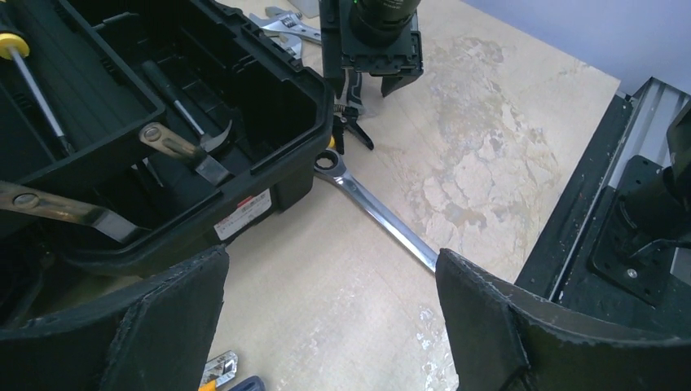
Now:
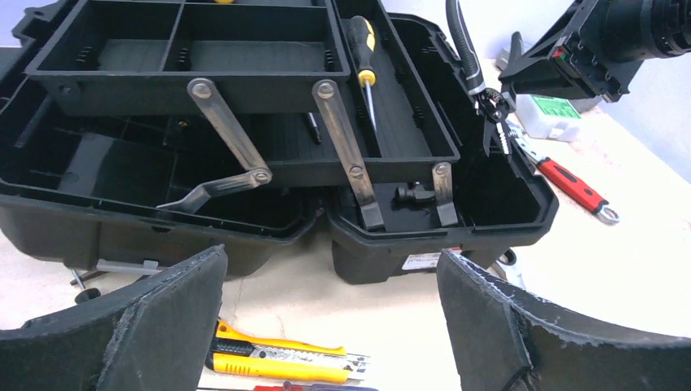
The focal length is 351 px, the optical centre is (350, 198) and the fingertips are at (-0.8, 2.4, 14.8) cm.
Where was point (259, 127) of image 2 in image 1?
out of view
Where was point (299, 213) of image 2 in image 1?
[14, 278]
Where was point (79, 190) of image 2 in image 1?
out of view
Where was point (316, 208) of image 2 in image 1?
[40, 258]
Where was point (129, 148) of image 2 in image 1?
out of view
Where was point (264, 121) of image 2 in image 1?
out of view
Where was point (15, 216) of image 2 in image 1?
out of view
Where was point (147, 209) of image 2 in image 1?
out of view
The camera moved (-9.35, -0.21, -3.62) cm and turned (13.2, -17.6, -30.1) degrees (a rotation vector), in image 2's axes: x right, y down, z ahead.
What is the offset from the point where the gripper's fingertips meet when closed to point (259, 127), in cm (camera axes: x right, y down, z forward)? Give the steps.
Match in image 1: out of view, so can't triangulate
Estimated depth ≈ 27.5 cm
Right of the camera = (x - centre x) × depth / focal length = (259 - 350) × 27.5 / 351 = -7.1 cm
Down from the camera = (y - centre y) × depth / focal length = (127 - 198) × 27.5 / 351 = -5.6 cm
Offset = (right, down, depth) - fingertips = (-7.1, -5.6, 27.5) - (-0.8, 2.4, 14.8) = (-6.3, -8.0, 12.7) cm
Between the fingers? no
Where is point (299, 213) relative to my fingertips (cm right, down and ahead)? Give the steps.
Match in image 1: (14, 278)
Lens distortion: small
Without the rotation = (14, 278) rotated by (-13.2, 17.6, 30.1) degrees = (156, 212)
Shift in x = 156 - 299 = -143 px
Pixels from centre = 156 - 350 = -194 px
Depth = (focal length × move right - pixels from centre × move ahead) / shift = (351 × (-9.35) - (-194) × (-3.62)) / (-143) = (-3281.85 - 702.28) / (-143) = -3984.13 / (-143) = 27.9 cm
Right of the camera = (x - centre x) × depth / focal length = (299 - 350) × 27.9 / 351 = -4.1 cm
Down from the camera = (y - centre y) × depth / focal length = (213 - 198) × 27.9 / 351 = 1.2 cm
Offset = (right, down, depth) - fingertips = (-4.1, 1.2, 27.9) - (-0.8, 2.4, 14.8) = (-3.3, -1.2, 13.1) cm
Between the fingers? no
